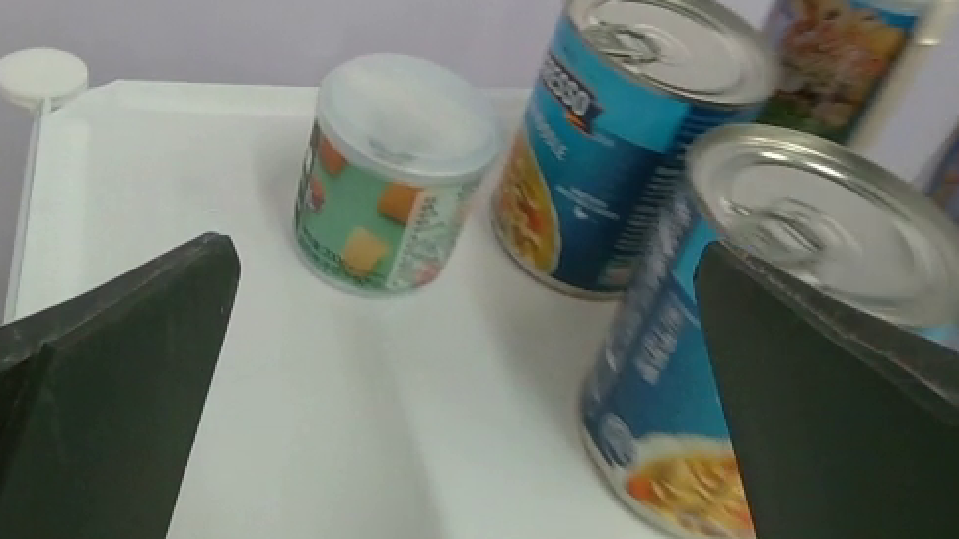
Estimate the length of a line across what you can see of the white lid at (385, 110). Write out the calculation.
Physical span ~ 6.6 cm
Edges: (321, 89), (497, 148)
Span in pixels = sqrt((497 - 321)**2 + (148 - 89)**2) = 186 px
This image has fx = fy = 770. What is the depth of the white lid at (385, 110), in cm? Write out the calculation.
Distance = focal length * physical span / span in pixels = 770 * 6.6 / 186 = 27.3 cm
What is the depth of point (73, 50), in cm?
46.0
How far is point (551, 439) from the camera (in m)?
0.27
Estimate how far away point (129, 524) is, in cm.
10.8
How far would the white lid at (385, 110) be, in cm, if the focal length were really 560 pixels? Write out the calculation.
Distance = focal length * physical span / span in pixels = 560 * 6.6 / 186 = 19.9 cm
